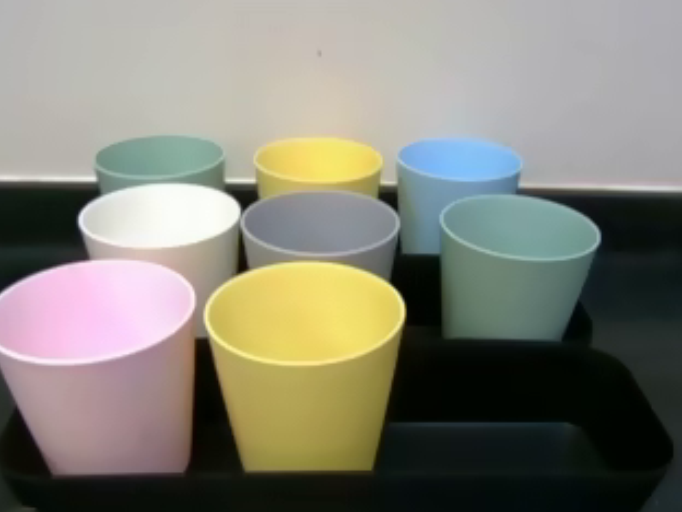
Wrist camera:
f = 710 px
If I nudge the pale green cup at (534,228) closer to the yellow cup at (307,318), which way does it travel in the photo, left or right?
left
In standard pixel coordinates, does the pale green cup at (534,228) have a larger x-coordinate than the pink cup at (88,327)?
yes
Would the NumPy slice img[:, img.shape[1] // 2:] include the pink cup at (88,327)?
no
